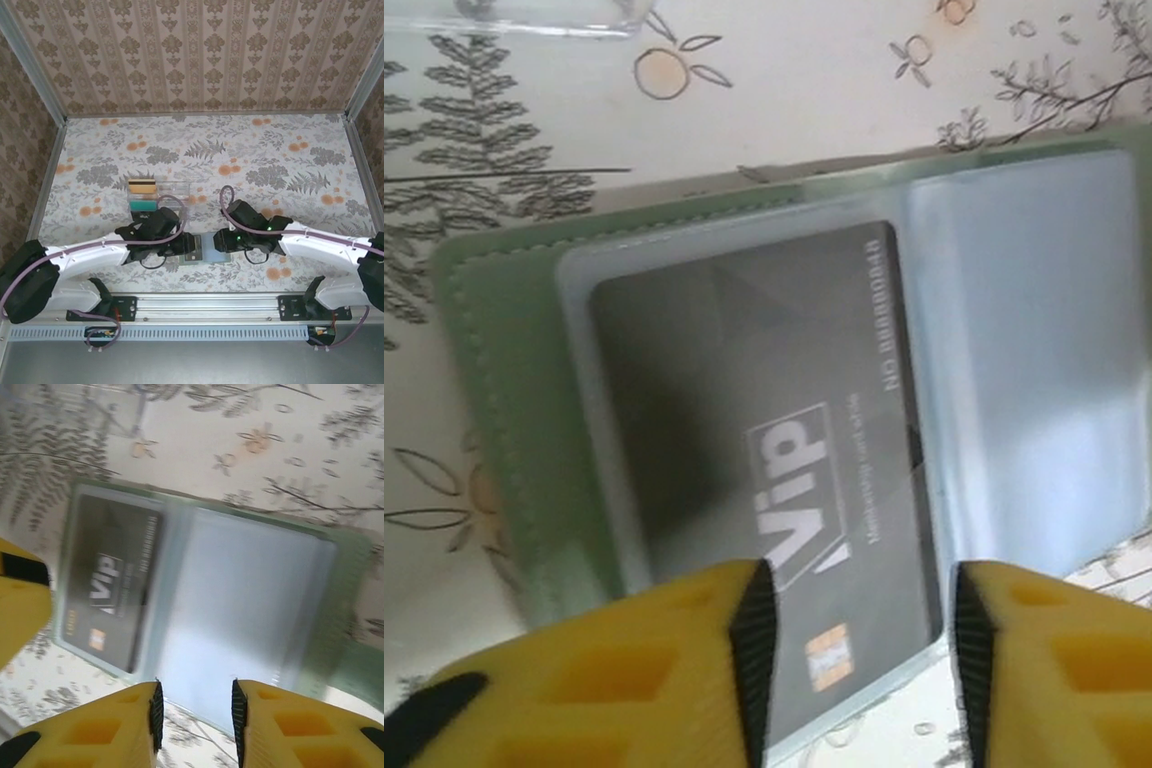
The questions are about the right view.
Which is nearer the fingertip pads, the card holder at (x=492, y=405) or the grey credit card at (x=719, y=405)?
the grey credit card
